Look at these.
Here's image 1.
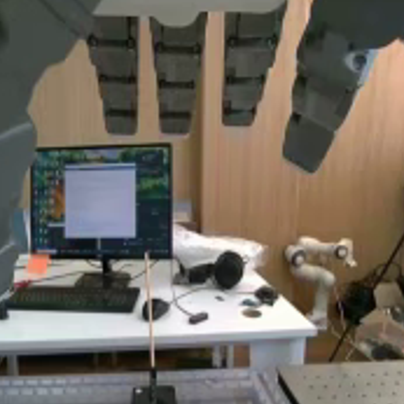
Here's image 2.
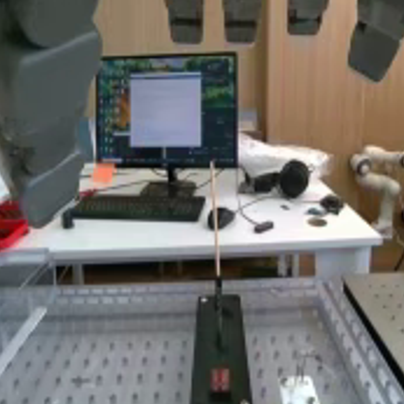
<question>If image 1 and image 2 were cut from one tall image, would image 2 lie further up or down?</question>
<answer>Down</answer>
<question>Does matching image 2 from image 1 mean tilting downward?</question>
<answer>Yes</answer>
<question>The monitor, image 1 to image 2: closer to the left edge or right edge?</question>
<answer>Right edge</answer>
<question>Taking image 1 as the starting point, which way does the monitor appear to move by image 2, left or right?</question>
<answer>Right</answer>
